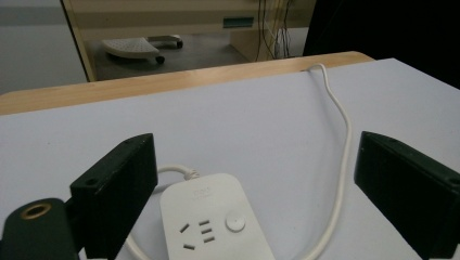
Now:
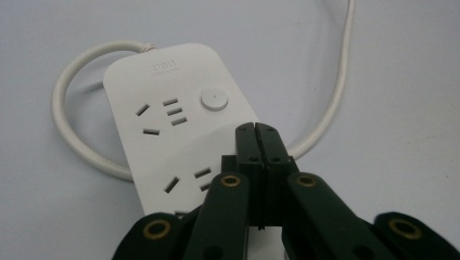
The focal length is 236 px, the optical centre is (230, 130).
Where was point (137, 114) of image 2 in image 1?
[180, 231]
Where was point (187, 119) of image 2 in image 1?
[214, 238]
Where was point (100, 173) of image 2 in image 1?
out of view
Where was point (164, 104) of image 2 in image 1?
[199, 224]
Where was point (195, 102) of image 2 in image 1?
[221, 224]
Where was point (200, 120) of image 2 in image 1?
[223, 240]
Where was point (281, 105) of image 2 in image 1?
[289, 219]
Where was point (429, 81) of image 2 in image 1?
hidden
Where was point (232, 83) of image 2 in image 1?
[249, 209]
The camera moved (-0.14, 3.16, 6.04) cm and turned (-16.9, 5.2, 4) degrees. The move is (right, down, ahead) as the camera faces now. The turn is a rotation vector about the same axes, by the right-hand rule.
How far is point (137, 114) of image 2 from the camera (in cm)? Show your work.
Match in image 1: (180, 231)
Lens distortion: small
Corrected for the turn = (180, 231) rotated by (16.9, -5.2, -4) degrees = (166, 161)
Shift in y = 161 - 114 = 47 px
Pixels from centre = 161 - 130 = 31 px
Depth = (focal length · move down - pixels from centre · move ahead) / shift = (236 · 3.16 - 31 · 6.04) / 47 = (745.76 - 187.24) / 47 = 558.52 / 47 = 11.9 cm
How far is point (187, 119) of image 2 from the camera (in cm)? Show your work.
Match in image 1: (214, 238)
Lens distortion: small
Corrected for the turn = (214, 238) rotated by (16.9, -5.2, -4) degrees = (199, 164)
Shift in y = 164 - 119 = 45 px
Pixels from centre = 164 - 130 = 34 px
Depth = (focal length · move down - pixels from centre · move ahead) / shift = (236 · 3.16 - 34 · 6.04) / 45 = (745.76 - 205.36) / 45 = 540.4 / 45 = 12.0 cm
